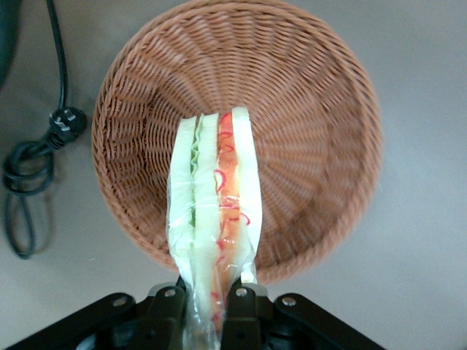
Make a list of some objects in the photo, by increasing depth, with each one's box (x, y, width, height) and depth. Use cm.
- brown wicker basket: [93, 0, 289, 283]; 30.7 cm
- black power cord: [3, 0, 84, 259]; 37.0 cm

